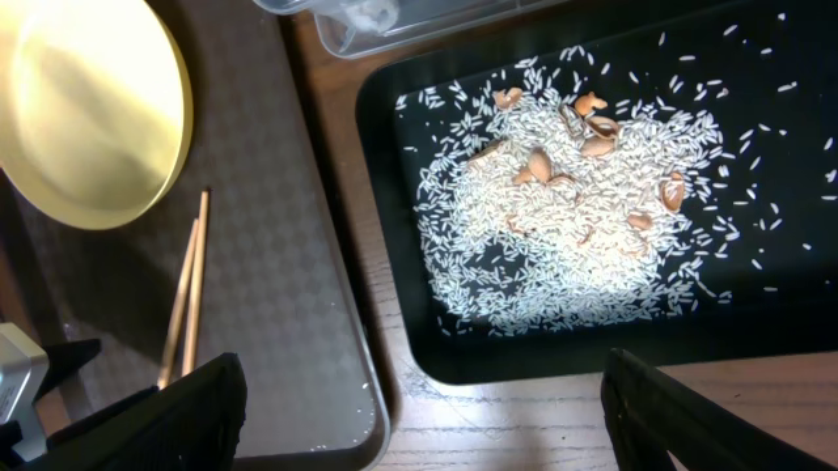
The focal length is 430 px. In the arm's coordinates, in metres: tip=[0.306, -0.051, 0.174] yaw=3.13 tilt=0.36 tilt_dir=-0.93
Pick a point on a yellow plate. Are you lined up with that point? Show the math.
Yellow plate: pixel (94, 79)
Going straight down, the gripper lands at: (480, 248)
Gap right in the image: about -0.288 m
Gap up in the image: about 0.118 m
Image right, in the arm's axes = (cos(yaw), sin(yaw)) = (cos(3.13), sin(3.13)) = (-1.000, 0.012)
Image up, in the arm's axes = (-sin(yaw), cos(yaw)) = (-0.012, -1.000)
Move = gap right * image right + gap up * image up = -0.288 * (-1.000, 0.012) + 0.118 * (-0.012, -1.000) = (0.287, -0.121) m
New position = tip + move = (0.306, -0.051) + (0.287, -0.121) = (0.593, -0.172) m
Distance to move = sqrt(0.287^2 + (-0.121)^2) = 0.311 m
Lined up (within 0.02 m)? 0.311 >= 0.02, so no
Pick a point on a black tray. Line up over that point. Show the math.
Black tray: pixel (781, 322)
Going straight down, the gripper lands at: (480, 248)
Gap right in the image: about 0.164 m
Gap up in the image: about -0.032 m
Image right, in the arm's axes = (cos(yaw), sin(yaw)) = (cos(3.13), sin(3.13)) = (-1.000, 0.012)
Image up, in the arm's axes = (-sin(yaw), cos(yaw)) = (-0.012, -1.000)
Move = gap right * image right + gap up * image up = 0.164 * (-1.000, 0.012) + (-0.032) * (-0.012, -1.000) = (-0.164, 0.034) m
New position = tip + move = (0.306, -0.051) + (-0.164, 0.034) = (0.142, -0.017) m
Distance to move = sqrt((-0.164)^2 + 0.034^2) = 0.167 m
Lined up before the move (within 0.02 m)? 0.167 >= 0.02, so no
